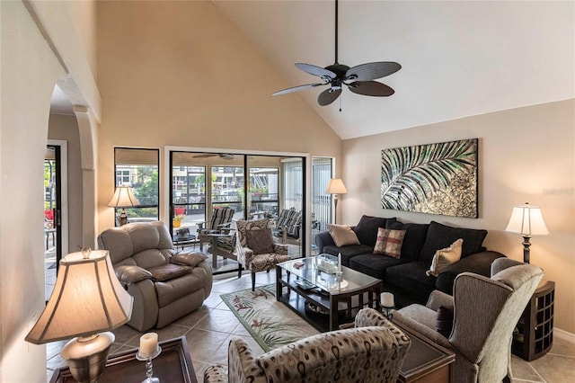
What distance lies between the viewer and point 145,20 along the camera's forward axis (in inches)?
169

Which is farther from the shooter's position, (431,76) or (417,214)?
(417,214)

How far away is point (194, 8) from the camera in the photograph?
15.2 feet

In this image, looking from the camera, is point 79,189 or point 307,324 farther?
point 79,189

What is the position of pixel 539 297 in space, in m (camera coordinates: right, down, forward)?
(2.37, 0.99, 2.69)

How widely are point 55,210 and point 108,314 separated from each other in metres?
4.07

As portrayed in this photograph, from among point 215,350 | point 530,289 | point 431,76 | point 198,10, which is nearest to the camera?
point 530,289

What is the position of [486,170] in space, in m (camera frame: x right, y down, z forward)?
(2.60, -0.28, 3.73)

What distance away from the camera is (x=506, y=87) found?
3.28 metres

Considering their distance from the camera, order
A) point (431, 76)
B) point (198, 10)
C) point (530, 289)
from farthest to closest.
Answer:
1. point (198, 10)
2. point (431, 76)
3. point (530, 289)

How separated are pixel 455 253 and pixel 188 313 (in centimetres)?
331

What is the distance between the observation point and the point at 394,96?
14.2 feet

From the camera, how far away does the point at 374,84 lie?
2715mm

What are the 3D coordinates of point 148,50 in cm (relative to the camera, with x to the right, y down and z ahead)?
(-211, -213, 434)

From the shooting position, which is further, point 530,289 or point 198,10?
point 198,10

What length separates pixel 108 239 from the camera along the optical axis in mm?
3334

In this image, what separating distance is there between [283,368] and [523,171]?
3.77m

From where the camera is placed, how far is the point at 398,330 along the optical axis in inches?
50.0

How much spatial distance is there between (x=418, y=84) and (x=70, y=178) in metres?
5.21

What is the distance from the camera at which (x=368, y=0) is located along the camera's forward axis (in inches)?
127

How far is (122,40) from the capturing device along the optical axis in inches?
164

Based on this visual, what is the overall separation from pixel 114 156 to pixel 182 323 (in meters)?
2.57

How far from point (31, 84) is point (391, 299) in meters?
2.55
